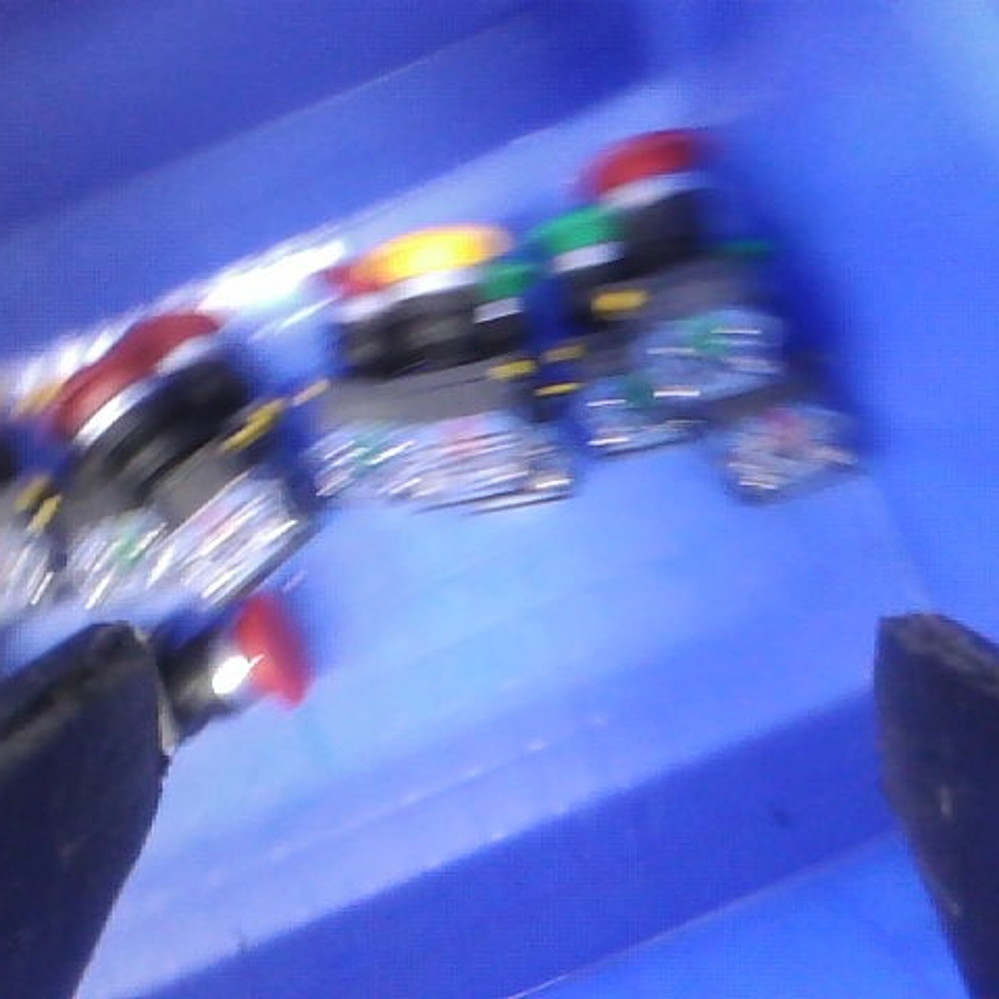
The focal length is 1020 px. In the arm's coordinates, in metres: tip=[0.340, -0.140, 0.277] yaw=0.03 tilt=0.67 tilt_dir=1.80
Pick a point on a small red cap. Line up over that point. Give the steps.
Small red cap: pixel (265, 646)
Spot straight below the gripper: (589, 764)
Offset right in the picture: about -0.092 m
Offset up in the picture: about 0.030 m
Picture right, in the arm's axes = (cos(yaw), sin(yaw)) = (cos(0.03), sin(0.03)) = (1.000, 0.030)
Picture up, in the arm's axes = (-sin(yaw), cos(yaw)) = (-0.030, 1.000)
Move = offset right * picture right + offset up * picture up = -0.092 * (1.000, 0.030) + 0.030 * (-0.030, 1.000) = (-0.093, 0.027) m
Target = tip + move = (0.340, -0.140) + (-0.093, 0.027) = (0.247, -0.113) m
Distance to move = sqrt((-0.093)^2 + 0.027^2) = 0.097 m
Lined up already (within 0.02 m)? 0.097 >= 0.02, so no
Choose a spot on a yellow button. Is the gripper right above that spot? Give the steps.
Yellow button: pixel (423, 252)
Spot straight below the gripper: (589, 764)
Offset right in the picture: about -0.046 m
Offset up in the picture: about 0.140 m
Picture right, in the arm's axes = (cos(yaw), sin(yaw)) = (cos(0.03), sin(0.03)) = (1.000, 0.030)
Picture up, in the arm's axes = (-sin(yaw), cos(yaw)) = (-0.030, 1.000)
Move = offset right * picture right + offset up * picture up = -0.046 * (1.000, 0.030) + 0.140 * (-0.030, 1.000) = (-0.050, 0.139) m
Target = tip + move = (0.340, -0.140) + (-0.050, 0.139) = (0.290, -0.001) m
Distance to move = sqrt((-0.050)^2 + 0.139^2) = 0.148 m
Lined up (within 0.02 m)? 0.148 >= 0.02, so no
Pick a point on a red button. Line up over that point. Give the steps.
Red button: pixel (157, 356)
Spot straight below the gripper: (589, 764)
Offset right in the picture: about -0.128 m
Offset up in the picture: about 0.114 m
Picture right, in the arm's axes = (cos(yaw), sin(yaw)) = (cos(0.03), sin(0.03)) = (1.000, 0.030)
Picture up, in the arm's axes = (-sin(yaw), cos(yaw)) = (-0.030, 1.000)
Move = offset right * picture right + offset up * picture up = -0.128 * (1.000, 0.030) + 0.114 * (-0.030, 1.000) = (-0.131, 0.110) m
Target = tip + move = (0.340, -0.140) + (-0.131, 0.110) = (0.209, -0.030) m
Distance to move = sqrt((-0.131)^2 + 0.110^2) = 0.171 m
Lined up already (within 0.02 m)? 0.171 >= 0.02, so no
